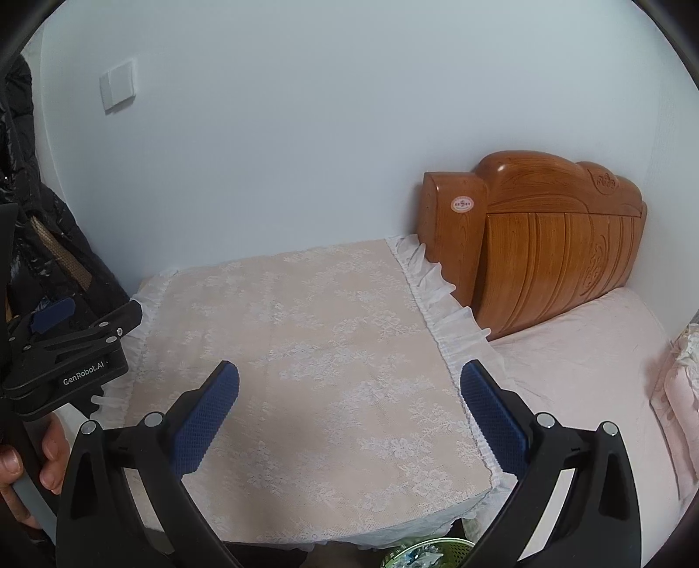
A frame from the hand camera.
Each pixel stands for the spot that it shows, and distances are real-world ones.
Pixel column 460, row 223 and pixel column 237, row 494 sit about 639 millimetres from each other.
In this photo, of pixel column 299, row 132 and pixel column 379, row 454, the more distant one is pixel column 299, row 132.
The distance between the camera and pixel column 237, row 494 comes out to 253 millimetres.
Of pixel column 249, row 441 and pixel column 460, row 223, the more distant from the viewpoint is pixel column 460, row 223.
